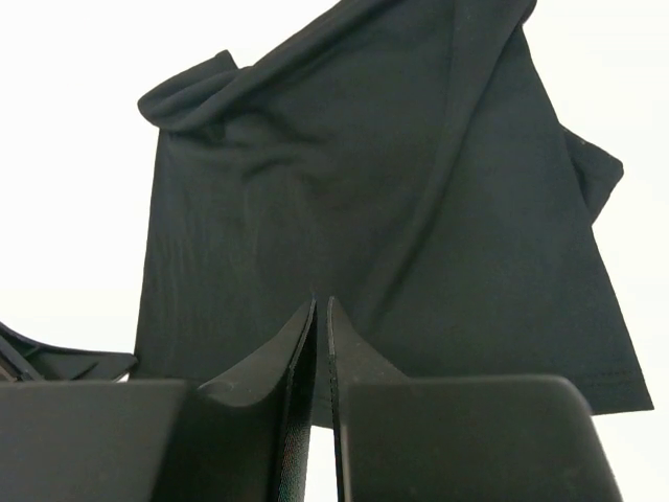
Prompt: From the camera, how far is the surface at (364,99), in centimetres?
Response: 32.2 cm

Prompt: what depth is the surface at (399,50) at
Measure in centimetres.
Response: 31.2 cm

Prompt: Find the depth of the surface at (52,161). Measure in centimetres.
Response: 59.4 cm

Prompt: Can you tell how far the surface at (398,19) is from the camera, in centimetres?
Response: 31.7 cm

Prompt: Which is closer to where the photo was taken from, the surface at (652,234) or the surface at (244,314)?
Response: the surface at (652,234)

